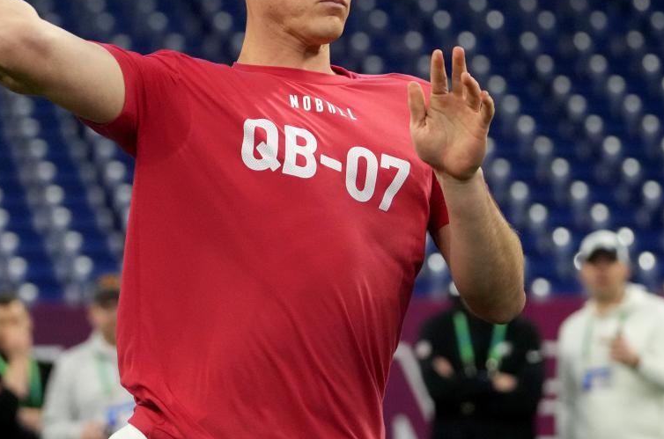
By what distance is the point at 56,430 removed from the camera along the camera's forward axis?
692 centimetres

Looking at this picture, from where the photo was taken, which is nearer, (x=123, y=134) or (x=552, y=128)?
(x=123, y=134)

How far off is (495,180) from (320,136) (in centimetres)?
1103

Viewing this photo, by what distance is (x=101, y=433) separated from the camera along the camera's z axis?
666 cm

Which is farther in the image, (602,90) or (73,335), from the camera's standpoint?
(602,90)

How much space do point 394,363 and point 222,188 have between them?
22.9 feet

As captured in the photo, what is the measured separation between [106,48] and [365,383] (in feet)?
2.38

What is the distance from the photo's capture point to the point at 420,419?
9735 mm

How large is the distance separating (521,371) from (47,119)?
8112mm

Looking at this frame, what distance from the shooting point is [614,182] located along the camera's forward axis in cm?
1426

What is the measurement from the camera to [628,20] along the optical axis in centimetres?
1675

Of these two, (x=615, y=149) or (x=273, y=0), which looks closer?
(x=273, y=0)

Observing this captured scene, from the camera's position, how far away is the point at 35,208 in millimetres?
12886

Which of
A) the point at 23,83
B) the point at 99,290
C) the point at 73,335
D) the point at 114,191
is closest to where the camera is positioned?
the point at 23,83

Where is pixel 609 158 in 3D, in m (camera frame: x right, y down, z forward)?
(2.51, -0.55, 14.46)

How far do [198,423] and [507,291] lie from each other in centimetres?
60

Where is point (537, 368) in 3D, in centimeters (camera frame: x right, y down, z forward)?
(94, 68, 737)

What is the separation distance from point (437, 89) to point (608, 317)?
526 cm

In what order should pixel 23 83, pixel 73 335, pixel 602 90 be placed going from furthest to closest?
pixel 602 90, pixel 73 335, pixel 23 83

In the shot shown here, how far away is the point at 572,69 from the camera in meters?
15.9

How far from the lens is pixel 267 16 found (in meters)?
2.92

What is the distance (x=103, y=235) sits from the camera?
41.3ft

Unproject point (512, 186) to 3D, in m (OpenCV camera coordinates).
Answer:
(1.55, -0.29, 13.62)
